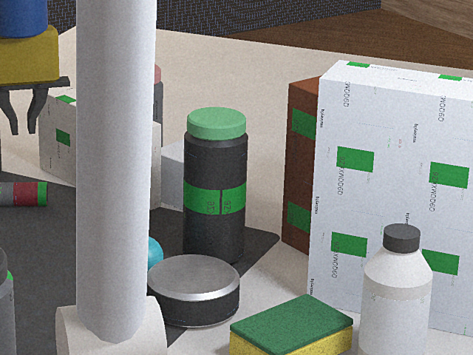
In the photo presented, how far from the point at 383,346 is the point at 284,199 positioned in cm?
25.9

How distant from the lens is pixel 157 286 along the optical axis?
107.4cm

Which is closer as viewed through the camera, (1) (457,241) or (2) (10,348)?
(2) (10,348)

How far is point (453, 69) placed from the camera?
1.79 meters

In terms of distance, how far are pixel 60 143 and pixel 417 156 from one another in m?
0.48

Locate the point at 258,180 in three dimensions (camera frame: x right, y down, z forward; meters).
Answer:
(0.025, 0.003, 1.390)

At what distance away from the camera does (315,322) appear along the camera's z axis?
1.03 metres

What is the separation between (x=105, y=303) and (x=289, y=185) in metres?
0.45

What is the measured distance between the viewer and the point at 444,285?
1.07 meters

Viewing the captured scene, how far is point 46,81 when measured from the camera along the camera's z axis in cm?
116.8

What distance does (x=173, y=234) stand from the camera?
125.0cm

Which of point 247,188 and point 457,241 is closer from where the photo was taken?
point 457,241

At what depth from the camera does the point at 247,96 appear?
1656 millimetres

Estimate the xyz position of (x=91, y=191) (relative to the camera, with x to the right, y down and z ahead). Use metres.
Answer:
(-0.090, 0.009, 0.755)

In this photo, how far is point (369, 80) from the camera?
1.04 metres

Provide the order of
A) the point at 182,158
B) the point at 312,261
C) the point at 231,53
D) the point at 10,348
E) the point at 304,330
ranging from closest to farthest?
the point at 10,348
the point at 304,330
the point at 312,261
the point at 182,158
the point at 231,53

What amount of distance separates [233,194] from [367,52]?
12.218 feet
